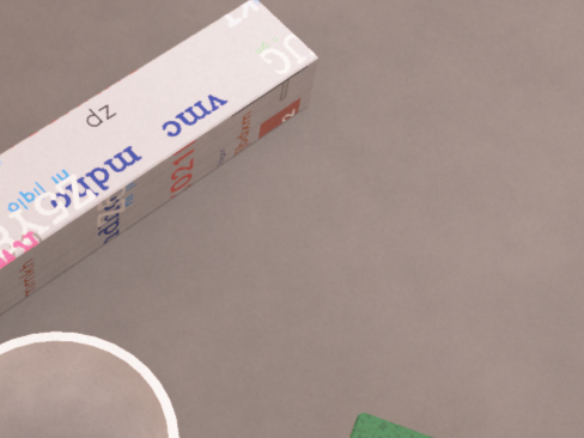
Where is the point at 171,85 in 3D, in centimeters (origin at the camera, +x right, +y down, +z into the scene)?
(-5.0, -5.6, 60.0)

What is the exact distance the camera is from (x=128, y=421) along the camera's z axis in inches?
18.99

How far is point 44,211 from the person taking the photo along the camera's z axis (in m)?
0.562

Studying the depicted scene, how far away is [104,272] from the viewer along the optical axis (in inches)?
23.31

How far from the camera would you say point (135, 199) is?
58.9 centimetres

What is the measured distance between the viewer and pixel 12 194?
1.850ft

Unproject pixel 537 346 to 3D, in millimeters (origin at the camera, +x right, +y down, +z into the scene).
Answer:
(103, 54, 597)

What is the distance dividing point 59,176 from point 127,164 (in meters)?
0.027

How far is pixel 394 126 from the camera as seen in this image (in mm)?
647

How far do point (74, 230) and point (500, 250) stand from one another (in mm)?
184

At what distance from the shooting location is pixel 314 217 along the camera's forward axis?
2.026 ft

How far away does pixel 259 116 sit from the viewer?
2.025 ft
